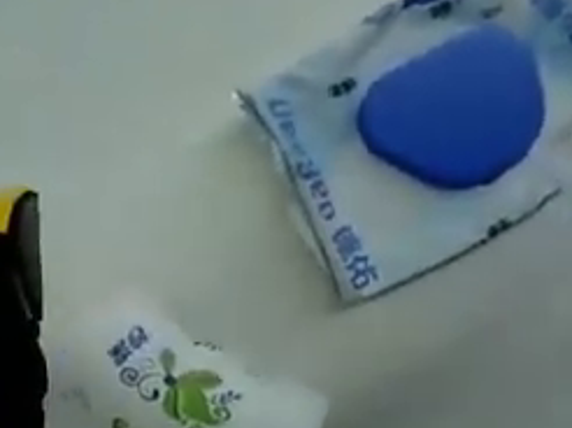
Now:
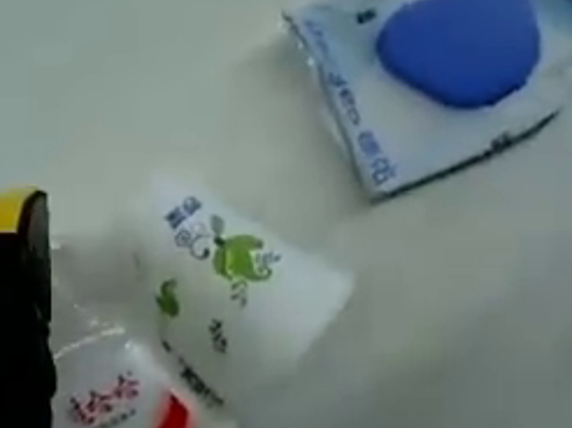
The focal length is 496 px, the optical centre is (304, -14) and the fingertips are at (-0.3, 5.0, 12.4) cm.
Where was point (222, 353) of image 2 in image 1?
out of view
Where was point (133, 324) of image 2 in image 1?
out of view
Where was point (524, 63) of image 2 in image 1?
[527, 129]
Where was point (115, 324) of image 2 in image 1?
out of view
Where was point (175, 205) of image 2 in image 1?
[120, 338]
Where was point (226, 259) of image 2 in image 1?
[178, 400]
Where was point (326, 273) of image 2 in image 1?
[296, 402]
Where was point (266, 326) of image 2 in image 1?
out of view
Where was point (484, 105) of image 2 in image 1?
[481, 184]
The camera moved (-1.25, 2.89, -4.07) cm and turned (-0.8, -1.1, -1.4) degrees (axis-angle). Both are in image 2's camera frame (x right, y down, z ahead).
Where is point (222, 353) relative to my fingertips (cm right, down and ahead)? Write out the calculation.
Same point in image 1: out of view, so can't triangulate
Estimated depth ~ 13.3 cm
Right of the camera ~ -2.8 cm
Down from the camera ~ 12.5 cm
From the fingertips = (right, down, depth) - fingertips = (-2.8, 12.5, 13.3) - (-0.3, 5.0, 12.4) = (-2.5, 7.5, 0.9) cm
Would the fingertips close on that exact spot? no
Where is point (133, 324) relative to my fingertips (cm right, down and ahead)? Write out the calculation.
Same point in image 1: out of view, so can't triangulate
Estimated depth ~ 14.2 cm
Right of the camera ~ -6.2 cm
Down from the camera ~ 12.3 cm
From the fingertips = (right, down, depth) - fingertips = (-6.2, 12.3, 14.2) - (-0.3, 5.0, 12.4) = (-5.9, 7.3, 1.8) cm
Would the fingertips close on that exact spot? no
